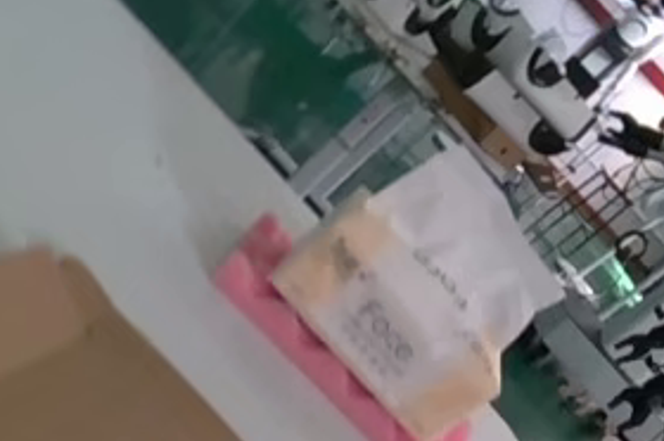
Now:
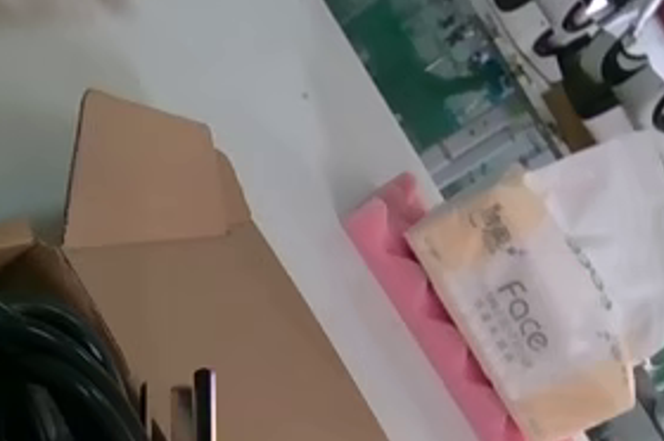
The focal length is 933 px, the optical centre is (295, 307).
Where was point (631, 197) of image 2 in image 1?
[468, 200]
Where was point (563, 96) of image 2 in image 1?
[441, 69]
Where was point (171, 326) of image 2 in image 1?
out of view
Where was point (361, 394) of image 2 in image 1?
[246, 440]
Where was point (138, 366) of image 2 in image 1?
out of view
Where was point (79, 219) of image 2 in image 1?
out of view
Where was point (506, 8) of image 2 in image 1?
out of view
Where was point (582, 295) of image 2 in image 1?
[436, 302]
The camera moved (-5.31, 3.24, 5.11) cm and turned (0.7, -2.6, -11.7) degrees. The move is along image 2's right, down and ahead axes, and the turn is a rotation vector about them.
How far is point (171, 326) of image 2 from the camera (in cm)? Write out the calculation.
Same point in image 1: out of view, so can't triangulate
Depth ≈ 29.7 cm
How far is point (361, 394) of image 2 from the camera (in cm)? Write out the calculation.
Same point in image 1: (246, 440)
Lens distortion: small
Corrected for the turn = (246, 440) rotated by (-0.7, 2.6, 11.7) degrees = (261, 443)
Shift in x = 261 - 361 = -100 px
Pixels from centre = 261 - 295 = -34 px
Depth = (focal length * move right - pixels from centre * move ahead) / shift = (933 * (-5.31) - (-34) * 5.11) / (-100) = (-4954.23 - (-173.74)) / (-100) = -4780.49 / (-100) = 47.8 cm
